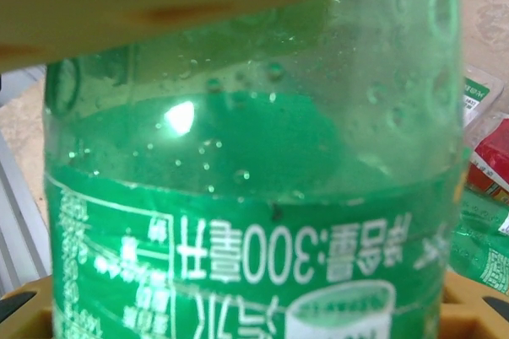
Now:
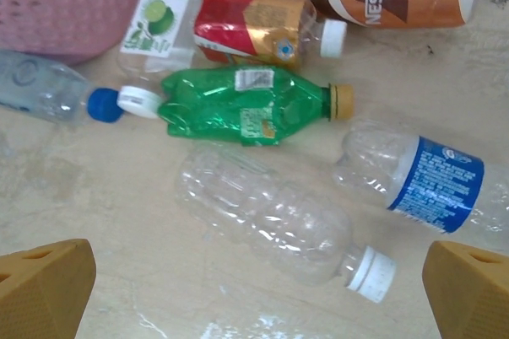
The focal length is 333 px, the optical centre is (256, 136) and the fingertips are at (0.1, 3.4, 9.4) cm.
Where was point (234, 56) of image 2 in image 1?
[502, 191]
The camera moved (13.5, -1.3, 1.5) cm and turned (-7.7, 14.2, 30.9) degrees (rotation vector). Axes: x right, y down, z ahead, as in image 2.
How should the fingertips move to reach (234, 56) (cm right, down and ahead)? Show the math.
Same point in image 1: (502, 191)
Lens distortion: small
With the camera's turn undone = (502, 191) rotated by (7.7, -14.2, -30.9) degrees = (380, 46)
Parallax in x = 380 - 234 = 146 px
Pixels from centre = 380 - 256 = 124 px
Depth = (focal length · move right - pixels from centre · move ahead) / parallax = (333 · 13.5 - 124 · 1.5) / 146 = (4495.5 - 186) / 146 = 4309.5 / 146 = 29.5 cm
Right of the camera = (x - centre x) · depth / focal length = (234 - 256) · 29.5 / 333 = -1.9 cm
Down from the camera = (y - centre y) · depth / focal length = (56 - 136) · 29.5 / 333 = -7.1 cm
Offset = (right, down, depth) - fingertips = (-1.9, -7.1, 29.5) - (0.1, 3.4, 9.4) = (-2.0, -10.5, 20.1) cm
If I closed now, would that point be between the fingertips? no
